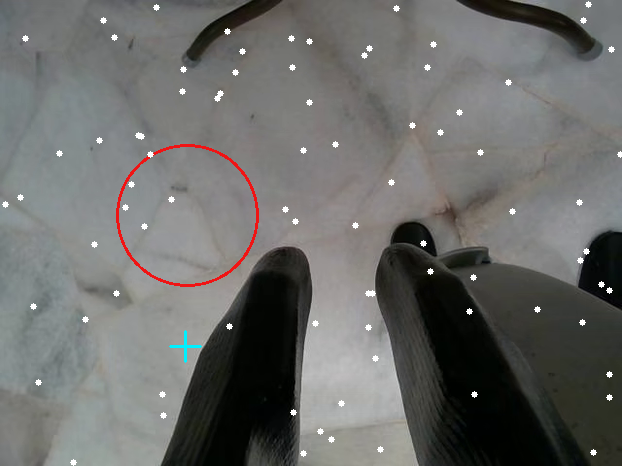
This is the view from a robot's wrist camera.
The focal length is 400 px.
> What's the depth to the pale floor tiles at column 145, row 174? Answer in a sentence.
The pale floor tiles at column 145, row 174 sit about 72.1 centimeters away.
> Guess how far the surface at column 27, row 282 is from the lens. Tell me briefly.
Looks like 78.1 centimeters.
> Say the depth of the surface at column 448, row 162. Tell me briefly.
About 62.7 centimeters from the camera.
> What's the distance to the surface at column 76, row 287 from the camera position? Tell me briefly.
76.0 centimeters.
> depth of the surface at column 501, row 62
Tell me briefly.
That's 61.2 centimeters.
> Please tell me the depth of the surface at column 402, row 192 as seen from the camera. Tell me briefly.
Estimated at 63.9 centimeters.
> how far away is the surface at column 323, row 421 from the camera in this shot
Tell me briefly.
Approximately 67.0 centimeters.
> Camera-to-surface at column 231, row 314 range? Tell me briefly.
Estimated at 7.0 centimeters.
